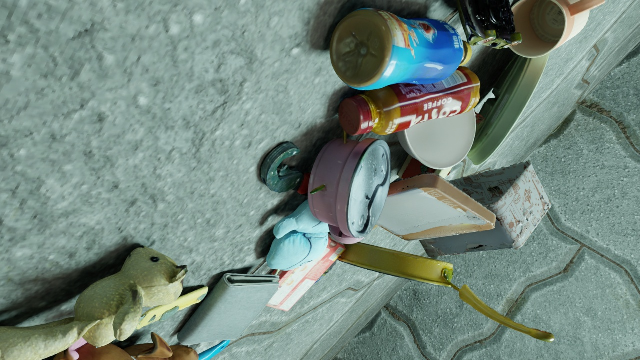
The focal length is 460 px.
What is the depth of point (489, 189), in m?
0.61
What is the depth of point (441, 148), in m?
0.76
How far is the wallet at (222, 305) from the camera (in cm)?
64.5
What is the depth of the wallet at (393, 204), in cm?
89.7
